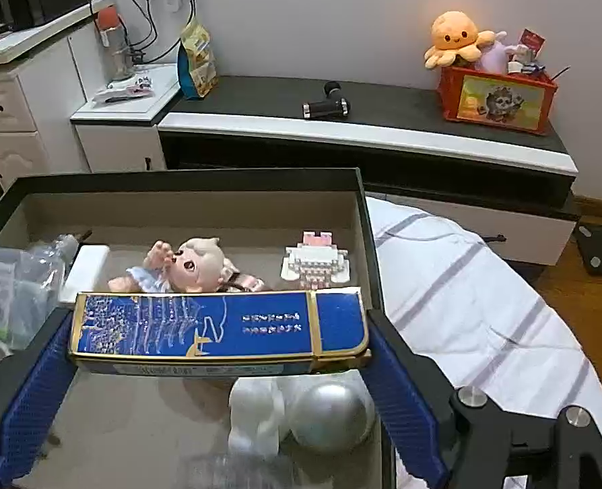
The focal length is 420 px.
1. Is the spot at [79, 11] out past 60 centimetres from the camera?
yes
2. Tell me how far into the scene the spot at [295, 76] sits, measured from the camera.
129.5 centimetres
3. Determine the distance from the spot at [323, 300] to the spot at [277, 143].
98.5 centimetres
4. I'd like the distance from the camera to the spot at [415, 24].
110.5 centimetres
5. Is the spot at [152, 98] at less than 87 centimetres from the camera?
no
